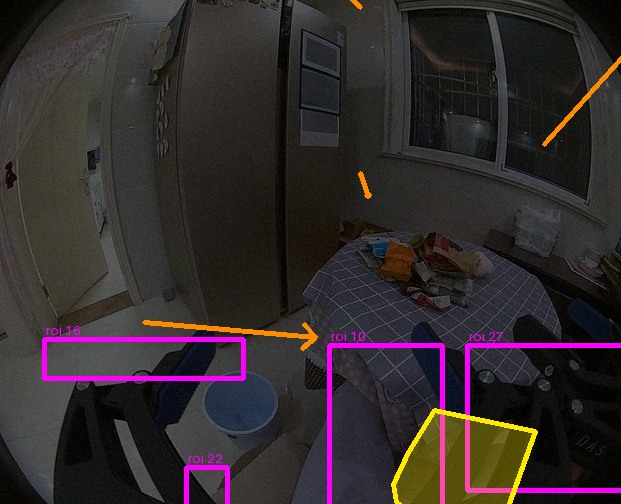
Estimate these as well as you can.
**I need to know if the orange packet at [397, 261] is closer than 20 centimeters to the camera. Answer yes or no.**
no

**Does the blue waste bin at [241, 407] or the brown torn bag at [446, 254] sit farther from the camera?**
the blue waste bin

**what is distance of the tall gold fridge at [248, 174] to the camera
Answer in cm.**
~90.6 centimeters

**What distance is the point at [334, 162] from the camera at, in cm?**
~123.2 centimeters

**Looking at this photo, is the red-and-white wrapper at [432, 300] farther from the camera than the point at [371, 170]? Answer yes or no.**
no

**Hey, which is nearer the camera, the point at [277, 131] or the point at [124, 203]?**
the point at [277, 131]

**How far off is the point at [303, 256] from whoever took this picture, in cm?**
~131.6 centimeters

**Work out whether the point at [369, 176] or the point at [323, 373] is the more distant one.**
the point at [369, 176]

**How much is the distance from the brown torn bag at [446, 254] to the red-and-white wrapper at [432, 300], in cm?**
~9.6 centimeters

